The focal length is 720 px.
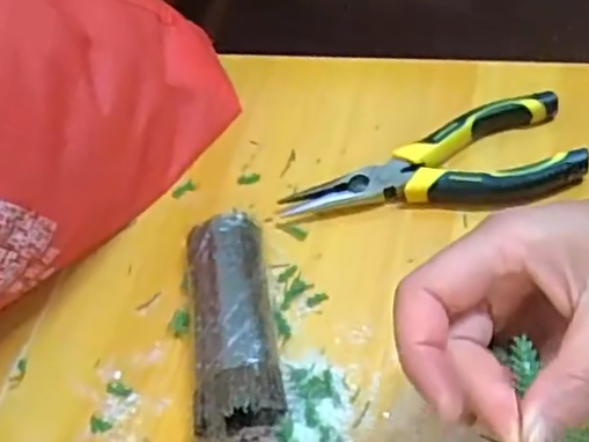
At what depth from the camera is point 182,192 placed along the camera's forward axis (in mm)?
435

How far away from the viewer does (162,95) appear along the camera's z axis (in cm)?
41.4

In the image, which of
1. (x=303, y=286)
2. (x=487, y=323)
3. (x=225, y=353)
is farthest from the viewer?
(x=303, y=286)

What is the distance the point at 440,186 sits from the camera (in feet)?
1.212

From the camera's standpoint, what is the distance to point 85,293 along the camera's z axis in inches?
16.27

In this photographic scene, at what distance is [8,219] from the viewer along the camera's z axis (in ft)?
1.105

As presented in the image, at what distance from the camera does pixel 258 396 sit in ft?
1.051

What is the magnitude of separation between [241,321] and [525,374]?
151mm

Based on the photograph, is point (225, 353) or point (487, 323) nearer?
point (487, 323)

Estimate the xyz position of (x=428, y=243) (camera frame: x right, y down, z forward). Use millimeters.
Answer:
(69, 12, 369)

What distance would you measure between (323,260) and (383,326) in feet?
0.167

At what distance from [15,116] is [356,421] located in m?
0.197

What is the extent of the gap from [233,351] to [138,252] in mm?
106

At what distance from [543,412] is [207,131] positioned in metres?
0.287

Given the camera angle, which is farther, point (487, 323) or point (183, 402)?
point (183, 402)

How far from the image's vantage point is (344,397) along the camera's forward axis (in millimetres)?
334

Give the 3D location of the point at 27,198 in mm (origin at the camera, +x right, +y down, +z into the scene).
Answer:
(-113, -11, 348)

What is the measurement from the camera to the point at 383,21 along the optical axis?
821 millimetres

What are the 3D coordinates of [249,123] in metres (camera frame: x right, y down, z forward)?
(-0.026, -0.060, 0.450)

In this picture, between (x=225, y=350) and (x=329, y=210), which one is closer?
(x=225, y=350)

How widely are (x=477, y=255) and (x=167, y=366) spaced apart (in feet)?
0.643

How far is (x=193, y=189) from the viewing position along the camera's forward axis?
43.2 cm

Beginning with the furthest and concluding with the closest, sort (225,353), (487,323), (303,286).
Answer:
(303,286), (225,353), (487,323)
